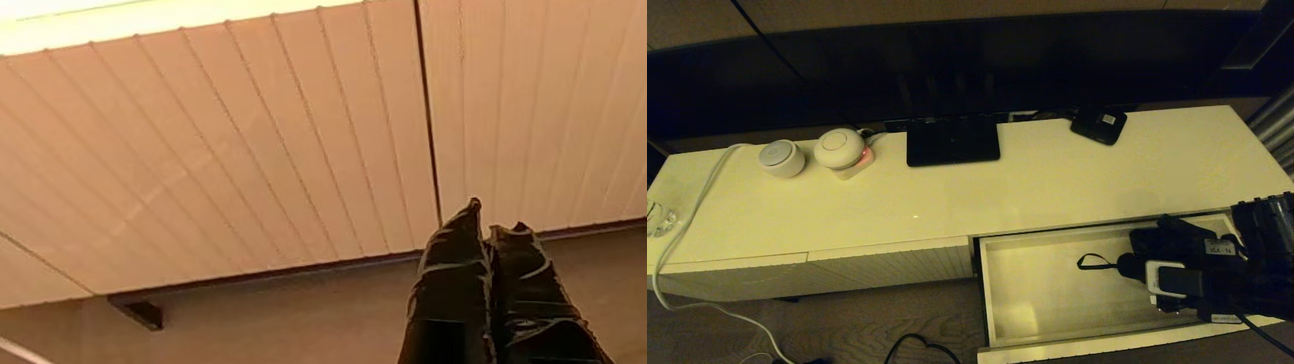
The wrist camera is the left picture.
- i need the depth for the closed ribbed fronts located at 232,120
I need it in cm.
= 42.2
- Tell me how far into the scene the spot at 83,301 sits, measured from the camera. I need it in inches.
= 36.4
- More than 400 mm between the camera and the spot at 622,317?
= Yes
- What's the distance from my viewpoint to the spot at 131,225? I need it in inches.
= 21.0
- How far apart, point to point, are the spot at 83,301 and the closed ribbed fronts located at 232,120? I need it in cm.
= 58.9
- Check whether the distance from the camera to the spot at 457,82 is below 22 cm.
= No
